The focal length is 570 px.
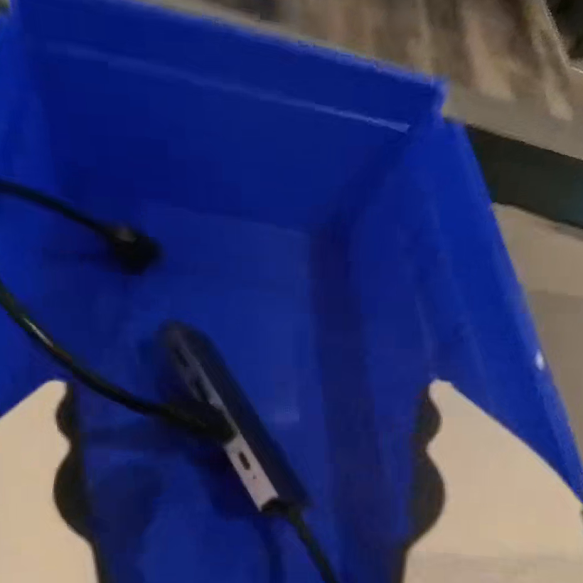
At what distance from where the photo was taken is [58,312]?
282 millimetres

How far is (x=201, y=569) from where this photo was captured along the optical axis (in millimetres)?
216

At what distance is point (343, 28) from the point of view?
2.345m

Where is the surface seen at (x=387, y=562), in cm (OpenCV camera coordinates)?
(4.2, 11.9, 23.5)

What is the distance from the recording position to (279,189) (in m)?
0.358

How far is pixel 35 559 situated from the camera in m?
0.071

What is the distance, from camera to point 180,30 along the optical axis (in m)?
0.300

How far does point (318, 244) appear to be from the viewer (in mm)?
377

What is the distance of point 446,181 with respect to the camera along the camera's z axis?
0.296 meters

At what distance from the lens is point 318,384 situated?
302mm
